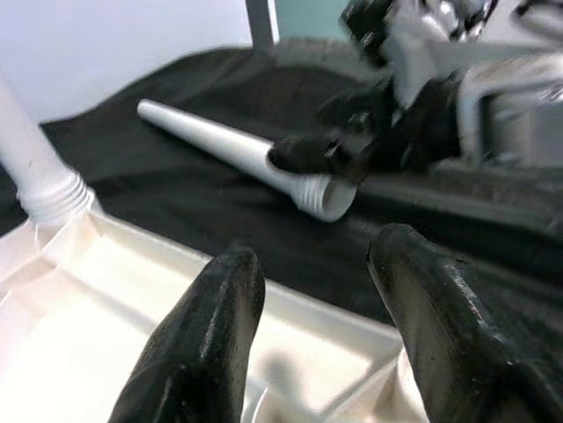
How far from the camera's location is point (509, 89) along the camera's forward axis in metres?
0.170

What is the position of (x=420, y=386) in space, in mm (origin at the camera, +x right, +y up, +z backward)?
(29, -38, -76)

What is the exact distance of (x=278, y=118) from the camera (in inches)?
16.70

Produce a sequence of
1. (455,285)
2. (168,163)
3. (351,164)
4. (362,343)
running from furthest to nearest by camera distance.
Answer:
1. (168,163)
2. (351,164)
3. (362,343)
4. (455,285)

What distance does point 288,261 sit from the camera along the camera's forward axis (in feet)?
0.817

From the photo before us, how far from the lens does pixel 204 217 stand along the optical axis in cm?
29.8

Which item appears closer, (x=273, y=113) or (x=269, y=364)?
(x=269, y=364)

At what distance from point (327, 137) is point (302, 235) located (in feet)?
0.240

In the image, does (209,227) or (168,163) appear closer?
(209,227)

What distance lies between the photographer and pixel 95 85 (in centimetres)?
54.6

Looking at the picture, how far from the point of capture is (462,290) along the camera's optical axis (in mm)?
65

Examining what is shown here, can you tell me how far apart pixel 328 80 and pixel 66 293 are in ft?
1.227

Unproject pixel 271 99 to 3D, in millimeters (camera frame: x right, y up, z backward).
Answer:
(-19, 141, -457)

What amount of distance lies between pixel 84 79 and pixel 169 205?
350 mm

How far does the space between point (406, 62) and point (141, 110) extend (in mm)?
364

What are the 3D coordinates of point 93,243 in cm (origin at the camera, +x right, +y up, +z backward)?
(-14.2, -2.5, -26.2)

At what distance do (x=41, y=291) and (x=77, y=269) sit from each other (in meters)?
0.025

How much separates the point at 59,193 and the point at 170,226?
8.3 cm

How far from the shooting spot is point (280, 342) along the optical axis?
19.7 centimetres

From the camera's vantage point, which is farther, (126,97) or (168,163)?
(126,97)

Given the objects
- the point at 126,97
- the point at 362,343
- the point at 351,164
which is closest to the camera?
the point at 362,343

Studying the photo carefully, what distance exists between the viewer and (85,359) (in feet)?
0.694

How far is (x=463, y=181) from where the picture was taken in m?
0.295
